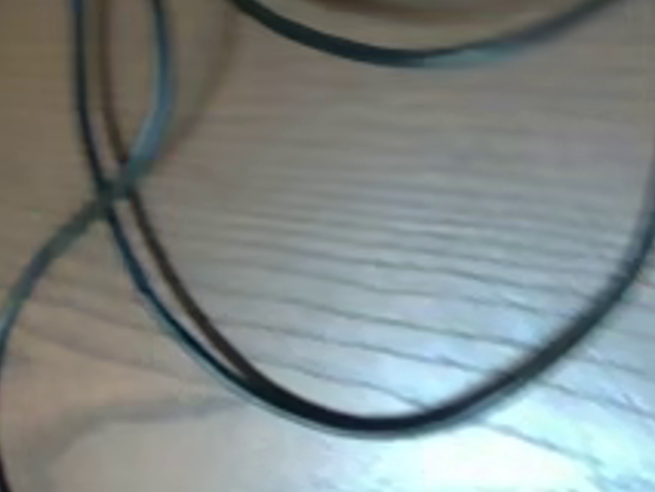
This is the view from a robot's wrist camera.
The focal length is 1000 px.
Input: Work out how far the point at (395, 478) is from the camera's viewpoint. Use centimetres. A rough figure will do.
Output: The point at (395, 478) sits about 27cm away.
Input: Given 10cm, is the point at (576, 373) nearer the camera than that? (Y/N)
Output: N
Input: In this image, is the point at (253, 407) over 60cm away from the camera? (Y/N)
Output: N
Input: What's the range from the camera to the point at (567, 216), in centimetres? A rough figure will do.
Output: It's 24cm away.
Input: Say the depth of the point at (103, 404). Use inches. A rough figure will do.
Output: It's roughly 12in from the lens.
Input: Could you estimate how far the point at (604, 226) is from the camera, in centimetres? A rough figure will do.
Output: The camera is 24cm from the point at (604, 226).
